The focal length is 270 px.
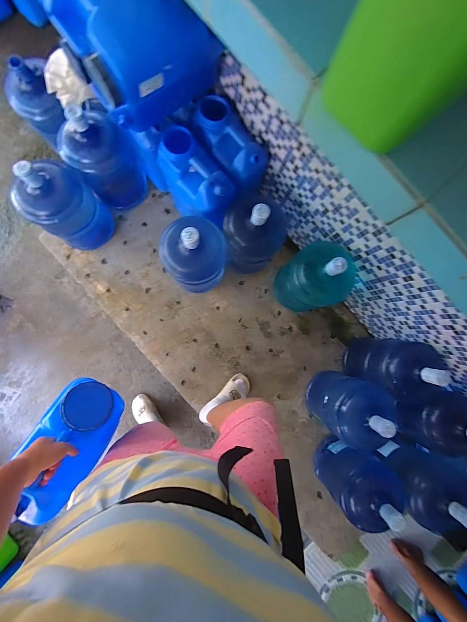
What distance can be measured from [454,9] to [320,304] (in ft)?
3.194

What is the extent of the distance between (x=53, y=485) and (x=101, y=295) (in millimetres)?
970

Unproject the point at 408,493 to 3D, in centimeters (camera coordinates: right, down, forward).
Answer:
(78.1, 81.5, 119.2)

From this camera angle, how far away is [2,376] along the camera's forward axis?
1650mm

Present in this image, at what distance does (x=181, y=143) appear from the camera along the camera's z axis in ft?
3.467

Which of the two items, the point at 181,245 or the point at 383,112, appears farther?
the point at 181,245

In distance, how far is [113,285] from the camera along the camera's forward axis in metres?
1.435

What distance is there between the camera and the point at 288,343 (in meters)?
1.498

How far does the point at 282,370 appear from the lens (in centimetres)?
146.7

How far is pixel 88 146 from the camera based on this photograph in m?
1.093

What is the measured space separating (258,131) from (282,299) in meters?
0.801

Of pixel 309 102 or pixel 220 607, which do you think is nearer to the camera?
pixel 220 607

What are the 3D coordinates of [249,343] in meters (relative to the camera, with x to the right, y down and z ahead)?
(0.092, 0.182, 1.481)

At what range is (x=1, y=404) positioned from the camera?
1639mm

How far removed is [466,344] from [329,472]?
33.51 inches

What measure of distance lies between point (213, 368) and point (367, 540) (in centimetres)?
184.8

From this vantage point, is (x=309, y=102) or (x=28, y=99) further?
(x=28, y=99)

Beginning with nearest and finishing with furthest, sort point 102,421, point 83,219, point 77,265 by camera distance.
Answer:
point 102,421 < point 83,219 < point 77,265

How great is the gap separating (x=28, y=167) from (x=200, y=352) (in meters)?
1.037

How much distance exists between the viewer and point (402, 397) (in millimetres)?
1255

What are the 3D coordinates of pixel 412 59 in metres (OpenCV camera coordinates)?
(0.234, -0.329, 0.348)

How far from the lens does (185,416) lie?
1606 mm

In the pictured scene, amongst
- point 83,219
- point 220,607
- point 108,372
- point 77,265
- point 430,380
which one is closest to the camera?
point 220,607
